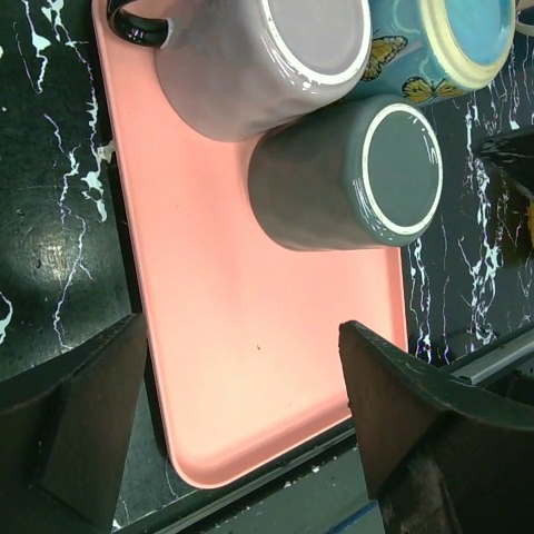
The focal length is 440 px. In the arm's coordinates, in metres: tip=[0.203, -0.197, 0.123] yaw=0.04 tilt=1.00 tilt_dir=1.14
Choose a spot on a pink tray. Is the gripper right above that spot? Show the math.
Pink tray: pixel (245, 312)
Going straight down, the gripper lands at: (129, 301)
Error right in the picture ≈ 0.077 m
Error up in the picture ≈ -0.010 m
Picture right, in the arm's axes = (cos(yaw), sin(yaw)) = (cos(0.04), sin(0.04)) = (0.999, 0.040)
Picture up, in the arm's axes = (-sin(yaw), cos(yaw)) = (-0.040, 0.999)
Move = error right · picture right + error up · picture up = 0.077 · (0.999, 0.040) + (-0.010) · (-0.040, 0.999) = (0.077, -0.007) m
Target = tip + move = (0.203, -0.197) + (0.077, -0.007) = (0.280, -0.204) m
Length of the move = √(0.077² + (-0.007)²) = 0.077 m
Lined up (within 0.02 m)? 0.077 ≥ 0.02, so no
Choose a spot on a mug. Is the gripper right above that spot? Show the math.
Mug: pixel (334, 184)
Going straight down, the gripper lands at: (129, 301)
Error right in the picture ≈ 0.086 m
Error up in the picture ≈ 0.065 m
Picture right, in the arm's axes = (cos(yaw), sin(yaw)) = (cos(0.04), sin(0.04)) = (0.999, 0.040)
Picture up, in the arm's axes = (-sin(yaw), cos(yaw)) = (-0.040, 0.999)
Move = error right · picture right + error up · picture up = 0.086 · (0.999, 0.040) + 0.065 · (-0.040, 0.999) = (0.083, 0.068) m
Target = tip + move = (0.203, -0.197) + (0.083, 0.068) = (0.286, -0.129) m
Length of the move = √(0.083² + 0.068²) = 0.107 m
Lined up (within 0.02 m)? 0.107 ≥ 0.02, so no
